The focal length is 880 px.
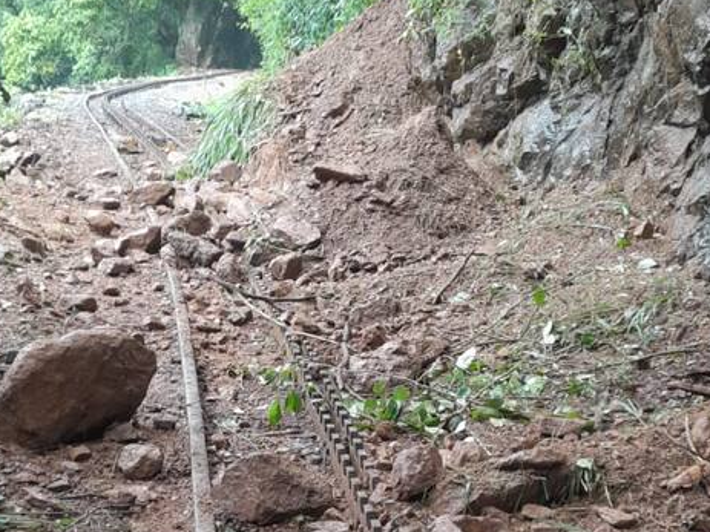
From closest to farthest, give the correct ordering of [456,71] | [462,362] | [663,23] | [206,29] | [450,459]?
[450,459]
[462,362]
[663,23]
[456,71]
[206,29]

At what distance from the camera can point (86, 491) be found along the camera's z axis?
3.91 metres

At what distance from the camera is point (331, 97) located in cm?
987

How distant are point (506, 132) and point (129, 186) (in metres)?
4.78

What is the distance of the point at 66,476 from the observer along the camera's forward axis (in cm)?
402

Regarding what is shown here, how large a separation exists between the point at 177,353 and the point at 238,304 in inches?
42.4

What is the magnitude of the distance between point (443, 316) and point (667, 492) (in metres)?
2.42

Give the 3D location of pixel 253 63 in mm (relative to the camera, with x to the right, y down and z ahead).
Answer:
(-3562, -7067, 31225)

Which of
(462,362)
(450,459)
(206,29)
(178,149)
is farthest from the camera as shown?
(206,29)

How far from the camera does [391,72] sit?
952 centimetres

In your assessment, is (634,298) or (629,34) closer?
(634,298)

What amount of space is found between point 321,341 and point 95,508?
2234 millimetres

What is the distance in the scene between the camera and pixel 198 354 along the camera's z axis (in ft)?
18.4

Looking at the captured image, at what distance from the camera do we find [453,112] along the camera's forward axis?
27.8 ft

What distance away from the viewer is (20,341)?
18.1 ft

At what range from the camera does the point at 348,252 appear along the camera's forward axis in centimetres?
718

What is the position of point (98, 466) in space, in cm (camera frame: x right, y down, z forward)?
(-124, 97, 415)

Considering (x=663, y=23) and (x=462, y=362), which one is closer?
(x=462, y=362)

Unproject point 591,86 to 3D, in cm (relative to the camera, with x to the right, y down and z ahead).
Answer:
(179, -136, 691)

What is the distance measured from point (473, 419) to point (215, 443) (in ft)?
4.33

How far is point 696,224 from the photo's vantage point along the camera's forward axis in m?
5.42

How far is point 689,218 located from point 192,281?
374 centimetres

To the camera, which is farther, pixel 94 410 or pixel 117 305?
pixel 117 305
